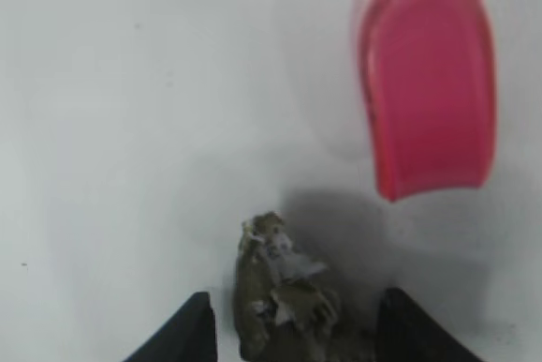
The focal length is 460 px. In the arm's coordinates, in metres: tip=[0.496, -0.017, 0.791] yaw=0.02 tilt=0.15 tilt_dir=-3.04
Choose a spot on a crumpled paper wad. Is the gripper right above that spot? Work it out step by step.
Crumpled paper wad: pixel (292, 320)
Going straight down, the gripper lands at: (293, 303)
Error right in the image ≈ 0.001 m
Error up in the image ≈ 0.008 m, after correcting for the viewing angle (in raw pixels, the point is below the landing spot)
Image right, in the arm's axes = (cos(yaw), sin(yaw)) = (cos(0.02), sin(0.02)) = (1.000, 0.020)
Image up, in the arm's axes = (-sin(yaw), cos(yaw)) = (-0.020, 1.000)
Move = error right × image right + error up × image up = 0.001 × (1.000, 0.020) + 0.008 × (-0.020, 1.000) = (0.001, 0.008) m
New position = tip + move = (0.496, -0.017) + (0.001, 0.008) = (0.497, -0.009) m
Length of the move = √(0.001² + 0.008²) = 0.008 m
Lined up (within 0.02 m)? 0.008 < 0.02, so yes
